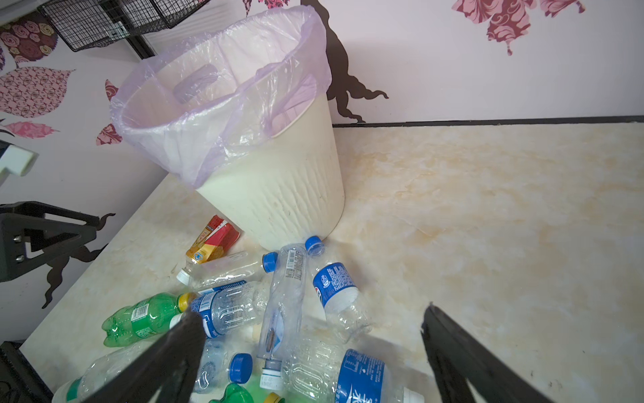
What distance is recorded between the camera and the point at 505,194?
0.38 m

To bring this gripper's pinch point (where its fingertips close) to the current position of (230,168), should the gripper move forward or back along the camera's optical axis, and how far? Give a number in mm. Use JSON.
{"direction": "forward", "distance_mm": 150}

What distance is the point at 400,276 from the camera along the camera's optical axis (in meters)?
0.35

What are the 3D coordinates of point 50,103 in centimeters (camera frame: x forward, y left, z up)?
(54.8, 63.9, 19.9)

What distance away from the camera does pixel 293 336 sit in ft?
1.03

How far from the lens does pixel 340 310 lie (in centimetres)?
29.8

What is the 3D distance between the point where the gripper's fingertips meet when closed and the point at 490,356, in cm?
6.0

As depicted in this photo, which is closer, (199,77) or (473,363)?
(473,363)

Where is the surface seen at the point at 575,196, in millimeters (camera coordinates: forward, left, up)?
(345, -402, -9)

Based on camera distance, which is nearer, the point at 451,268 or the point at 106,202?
the point at 451,268

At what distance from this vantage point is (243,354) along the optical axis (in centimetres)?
32.7

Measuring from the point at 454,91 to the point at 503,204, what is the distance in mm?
259

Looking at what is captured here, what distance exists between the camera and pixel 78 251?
0.62 metres

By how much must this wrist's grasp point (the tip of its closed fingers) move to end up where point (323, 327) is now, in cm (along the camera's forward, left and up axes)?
(24.9, -1.8, -14.4)

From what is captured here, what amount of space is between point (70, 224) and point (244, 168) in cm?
23.4

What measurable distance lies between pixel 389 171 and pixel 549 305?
11.60 inches

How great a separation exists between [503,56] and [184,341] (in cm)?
61.4

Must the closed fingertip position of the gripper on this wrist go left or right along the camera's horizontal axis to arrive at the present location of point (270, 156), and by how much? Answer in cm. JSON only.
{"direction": "left", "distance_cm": 4.6}

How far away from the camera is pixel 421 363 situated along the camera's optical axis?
0.932 ft

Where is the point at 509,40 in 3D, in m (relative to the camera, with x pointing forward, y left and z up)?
(0.412, -0.362, 0.258)

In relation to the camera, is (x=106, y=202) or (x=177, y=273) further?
(x=106, y=202)

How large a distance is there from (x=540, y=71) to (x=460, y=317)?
1.486 ft

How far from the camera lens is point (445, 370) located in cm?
8.1

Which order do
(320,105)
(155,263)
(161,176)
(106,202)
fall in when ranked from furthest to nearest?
(161,176) → (106,202) → (155,263) → (320,105)

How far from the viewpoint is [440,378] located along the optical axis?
82mm

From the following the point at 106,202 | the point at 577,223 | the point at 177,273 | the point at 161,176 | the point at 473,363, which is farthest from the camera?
the point at 161,176

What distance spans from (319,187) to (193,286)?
282mm
